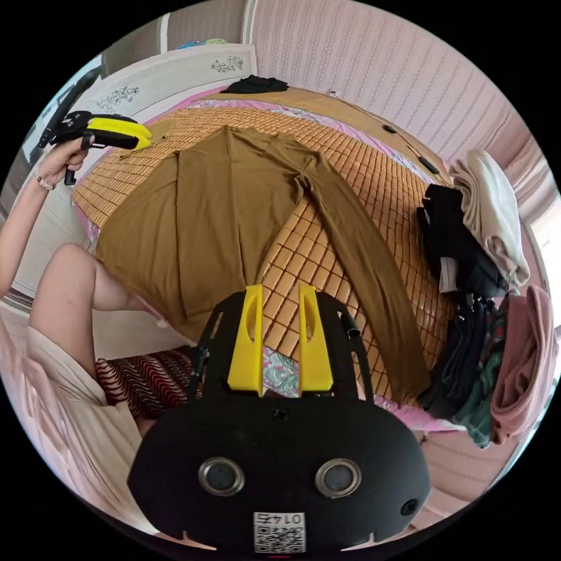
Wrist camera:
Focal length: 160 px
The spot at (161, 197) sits 0.27 m from the camera.
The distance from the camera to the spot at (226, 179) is 0.30 m.
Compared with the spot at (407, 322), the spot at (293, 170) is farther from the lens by 0.08 m.
